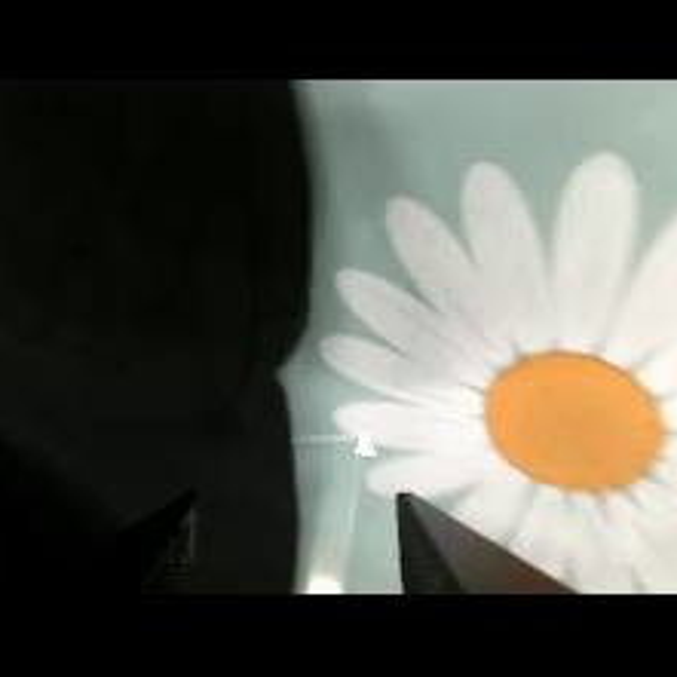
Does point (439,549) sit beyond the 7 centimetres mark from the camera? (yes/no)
yes

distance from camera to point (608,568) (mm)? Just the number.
203

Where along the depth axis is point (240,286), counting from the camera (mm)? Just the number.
195

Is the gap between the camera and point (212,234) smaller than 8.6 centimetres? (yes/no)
no

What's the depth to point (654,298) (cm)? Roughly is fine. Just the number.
16

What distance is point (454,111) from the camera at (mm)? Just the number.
150

